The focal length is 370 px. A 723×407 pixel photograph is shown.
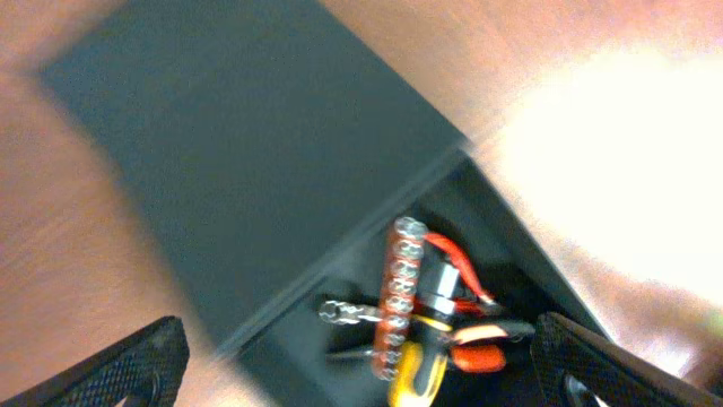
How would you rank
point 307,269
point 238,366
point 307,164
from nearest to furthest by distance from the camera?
point 307,269, point 307,164, point 238,366

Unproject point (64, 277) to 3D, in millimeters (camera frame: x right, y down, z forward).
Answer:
(-237, 58, 288)

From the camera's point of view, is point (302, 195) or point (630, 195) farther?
point (630, 195)

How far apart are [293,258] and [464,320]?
0.524ft

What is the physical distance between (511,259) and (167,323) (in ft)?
0.95

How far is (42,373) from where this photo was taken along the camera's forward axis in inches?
11.53

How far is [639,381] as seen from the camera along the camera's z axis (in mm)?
61

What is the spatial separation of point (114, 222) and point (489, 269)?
31.0 cm

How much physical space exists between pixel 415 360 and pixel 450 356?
0.06 m

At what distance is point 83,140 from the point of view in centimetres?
28.4

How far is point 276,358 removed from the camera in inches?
12.07

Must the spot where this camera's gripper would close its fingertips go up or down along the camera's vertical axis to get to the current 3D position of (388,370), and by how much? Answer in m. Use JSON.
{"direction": "down", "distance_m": 0.094}

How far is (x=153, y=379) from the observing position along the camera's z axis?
81 mm

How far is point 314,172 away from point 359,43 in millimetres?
101

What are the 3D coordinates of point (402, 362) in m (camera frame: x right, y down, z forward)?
(0.030, 0.118, 0.273)

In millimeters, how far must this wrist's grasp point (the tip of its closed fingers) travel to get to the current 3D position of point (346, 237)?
129

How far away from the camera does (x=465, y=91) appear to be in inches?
11.88

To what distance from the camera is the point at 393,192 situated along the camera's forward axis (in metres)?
0.23

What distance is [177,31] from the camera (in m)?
0.28

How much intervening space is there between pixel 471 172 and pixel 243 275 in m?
0.16

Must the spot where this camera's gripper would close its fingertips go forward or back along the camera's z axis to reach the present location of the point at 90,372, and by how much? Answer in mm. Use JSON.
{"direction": "back", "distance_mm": 31}

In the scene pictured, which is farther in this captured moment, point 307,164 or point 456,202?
point 456,202

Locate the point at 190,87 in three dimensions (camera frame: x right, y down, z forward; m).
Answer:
(-0.135, -0.091, 0.285)

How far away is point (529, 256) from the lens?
0.27m

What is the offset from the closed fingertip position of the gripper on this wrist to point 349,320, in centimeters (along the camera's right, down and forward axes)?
(-1.0, 6.2, 20.7)

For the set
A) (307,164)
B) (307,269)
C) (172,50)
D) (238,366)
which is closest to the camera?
(307,269)

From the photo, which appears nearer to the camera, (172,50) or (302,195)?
(302,195)
